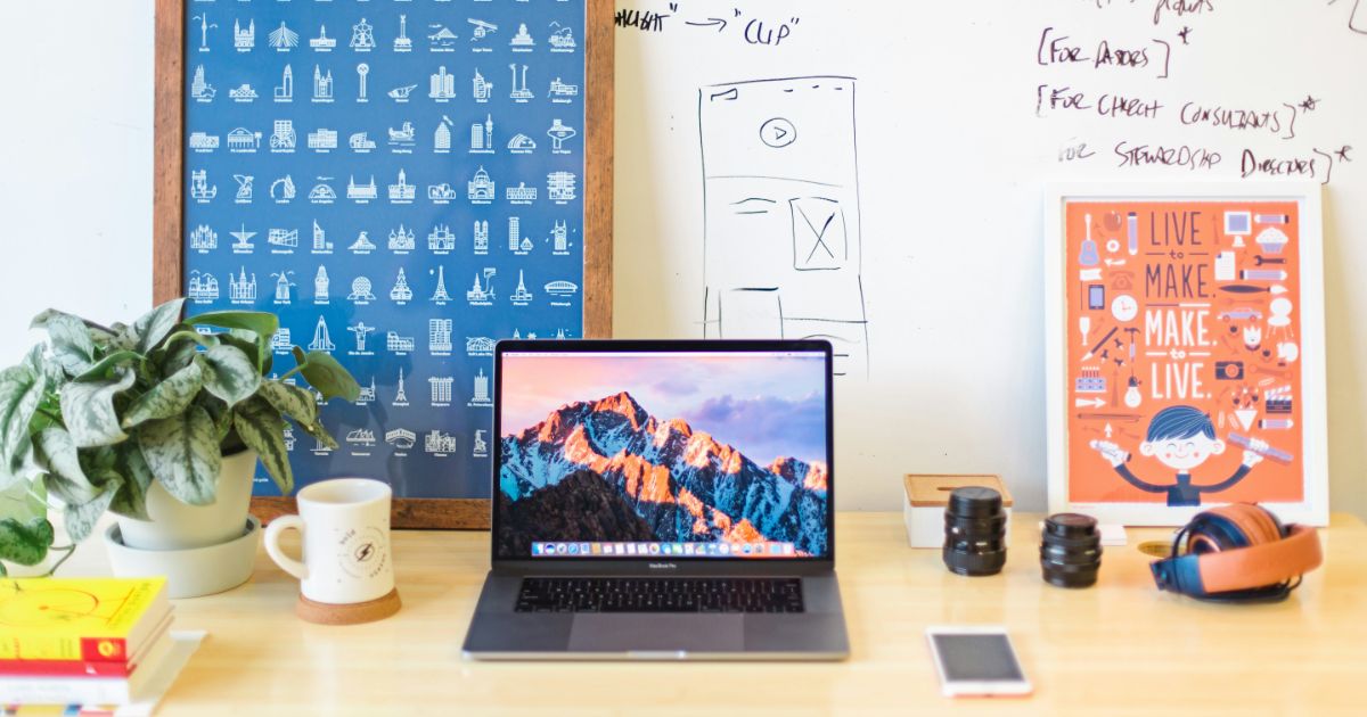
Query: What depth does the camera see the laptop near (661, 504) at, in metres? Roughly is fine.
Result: I'd say 1.62m.
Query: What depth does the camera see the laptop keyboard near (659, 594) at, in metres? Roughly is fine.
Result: I'd say 1.54m.
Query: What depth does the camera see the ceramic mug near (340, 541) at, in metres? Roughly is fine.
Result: I'd say 1.49m.
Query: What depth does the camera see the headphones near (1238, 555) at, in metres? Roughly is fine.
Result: I'd say 1.48m.
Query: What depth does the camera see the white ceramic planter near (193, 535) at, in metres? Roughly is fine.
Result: I'd say 1.56m.
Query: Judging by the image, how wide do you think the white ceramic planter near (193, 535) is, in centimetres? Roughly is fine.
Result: It measures about 15cm.
